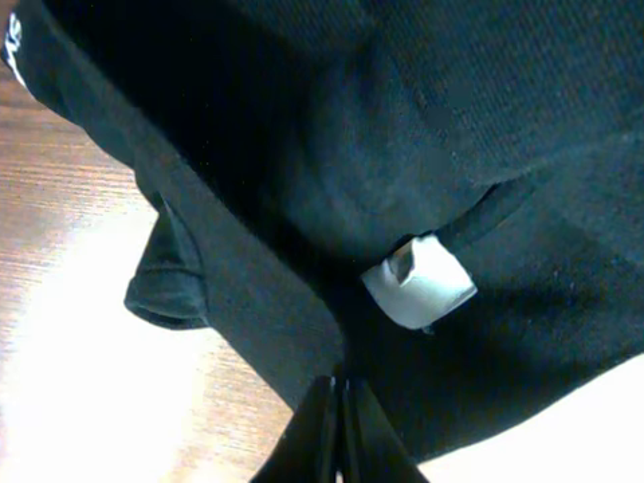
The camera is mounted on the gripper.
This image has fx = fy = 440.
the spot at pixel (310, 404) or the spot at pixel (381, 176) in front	The spot at pixel (310, 404).
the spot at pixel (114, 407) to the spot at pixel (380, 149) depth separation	12.7 centimetres.
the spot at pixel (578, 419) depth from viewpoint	19.3 centimetres.
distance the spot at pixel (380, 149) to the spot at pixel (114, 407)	22.6 centimetres.
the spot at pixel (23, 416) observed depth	28.1 centimetres.
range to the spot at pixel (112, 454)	27.5 centimetres.
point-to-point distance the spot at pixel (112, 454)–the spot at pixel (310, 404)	25.8 centimetres.
